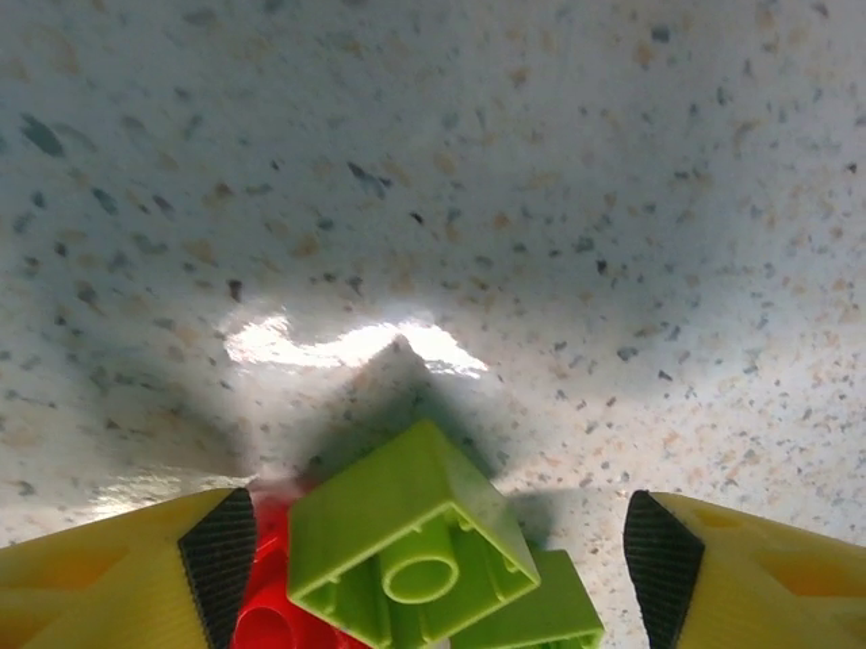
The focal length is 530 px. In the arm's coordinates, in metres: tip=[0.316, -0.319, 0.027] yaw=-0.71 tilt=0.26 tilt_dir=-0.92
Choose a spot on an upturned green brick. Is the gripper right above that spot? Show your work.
Upturned green brick: at (406, 541)
Spot straight below the gripper: (440, 517)
Error right in the image: about -0.008 m
Error up in the image: about 0.003 m
Image right, in the arm's axes = (cos(yaw), sin(yaw)) = (cos(-0.71), sin(-0.71)) = (0.758, -0.652)
Image up, in the arm's axes = (-sin(yaw), cos(yaw)) = (0.652, 0.758)
Move = error right * image right + error up * image up = -0.008 * (0.758, -0.652) + 0.003 * (0.652, 0.758) = (-0.004, 0.007) m
New position = tip + move = (0.316, -0.319) + (-0.004, 0.007) = (0.312, -0.312) m
Length of the move = sqrt((-0.004)^2 + 0.007^2) = 0.008 m
Lined up (within 0.02 m)? 0.008 < 0.02, so yes
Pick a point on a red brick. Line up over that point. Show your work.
Red brick: at (271, 611)
Spot straight below the gripper: (440, 517)
Error right in the image: about -0.033 m
Error up in the image: about -0.019 m
Image right, in the arm's axes = (cos(yaw), sin(yaw)) = (cos(-0.71), sin(-0.71)) = (0.758, -0.652)
Image up, in the arm's axes = (-sin(yaw), cos(yaw)) = (0.652, 0.758)
Move = error right * image right + error up * image up = -0.033 * (0.758, -0.652) + (-0.019) * (0.652, 0.758) = (-0.037, 0.007) m
New position = tip + move = (0.316, -0.319) + (-0.037, 0.007) = (0.279, -0.312) m
Length of the move = sqrt((-0.037)^2 + 0.007^2) = 0.038 m
Lined up before moving (within 0.02 m)? 0.038 >= 0.02, so no
